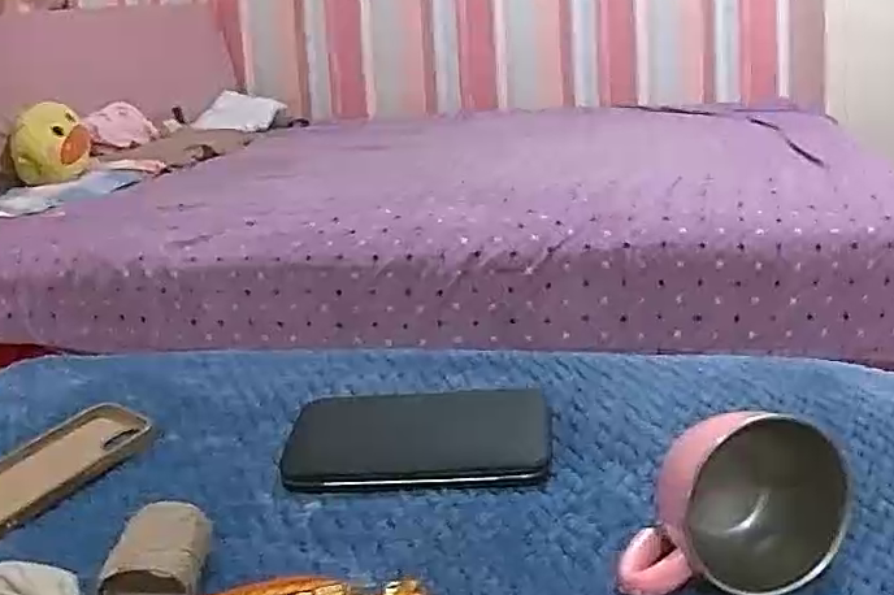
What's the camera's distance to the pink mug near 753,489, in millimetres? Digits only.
356

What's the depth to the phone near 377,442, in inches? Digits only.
17.7

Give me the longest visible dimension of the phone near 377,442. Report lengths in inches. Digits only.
6.1

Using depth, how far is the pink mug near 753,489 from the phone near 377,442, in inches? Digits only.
8.4

